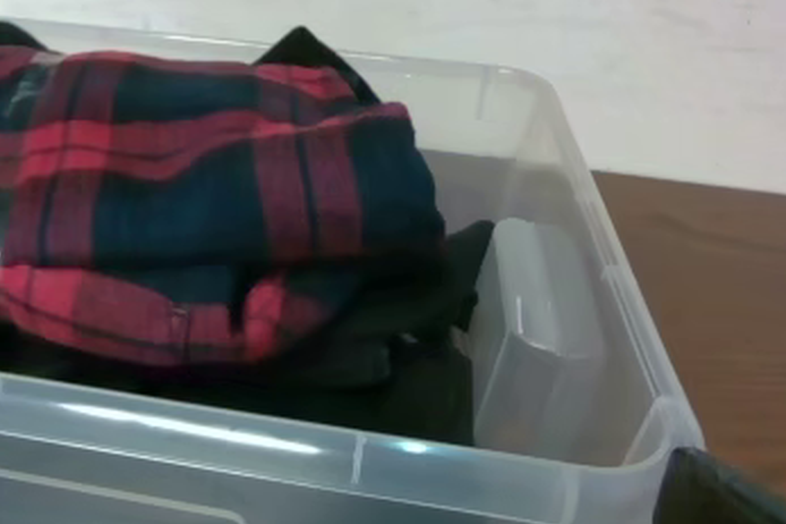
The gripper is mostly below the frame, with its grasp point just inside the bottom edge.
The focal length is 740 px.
Which is closer, the container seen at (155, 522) or the plaid garment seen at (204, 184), to the gripper fingertips? Format: JSON
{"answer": "container"}
